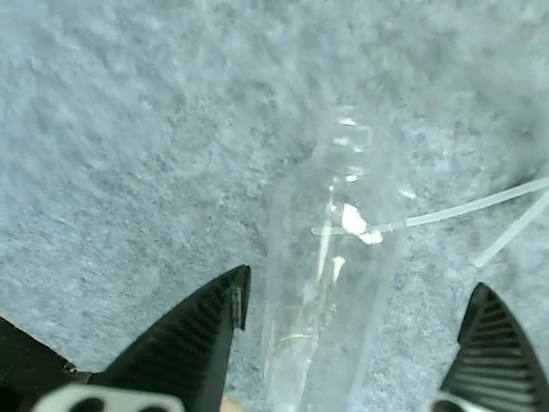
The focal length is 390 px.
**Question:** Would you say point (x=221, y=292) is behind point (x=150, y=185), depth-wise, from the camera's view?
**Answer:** no

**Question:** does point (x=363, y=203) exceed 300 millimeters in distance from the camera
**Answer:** no

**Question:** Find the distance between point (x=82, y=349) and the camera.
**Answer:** Looks like 192 millimeters.

